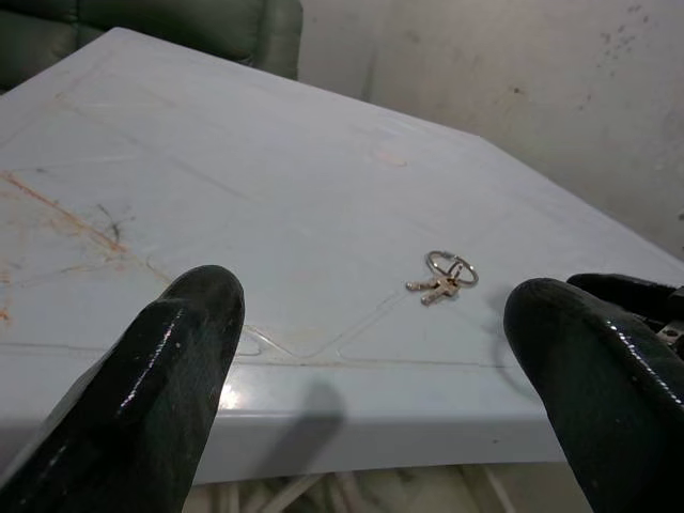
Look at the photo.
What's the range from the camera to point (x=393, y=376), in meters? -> roughly 0.211 m
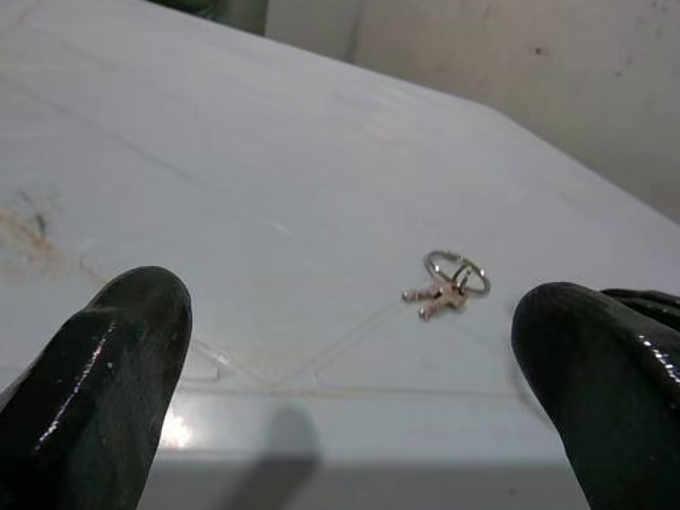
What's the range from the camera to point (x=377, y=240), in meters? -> roughly 0.330 m
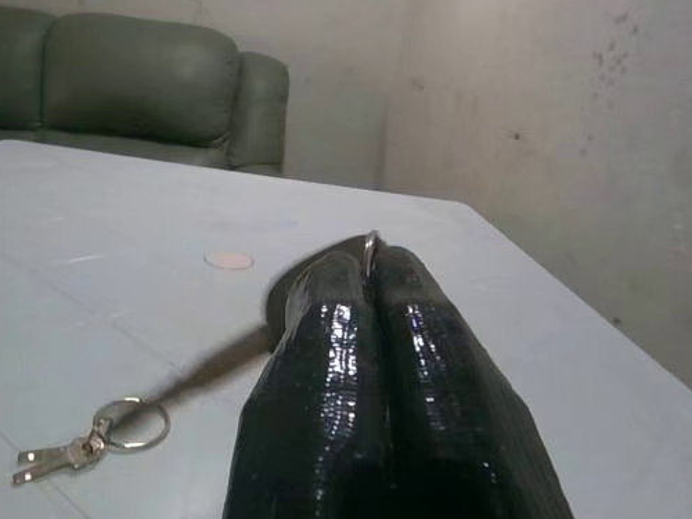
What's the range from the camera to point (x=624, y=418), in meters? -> roughly 0.424 m
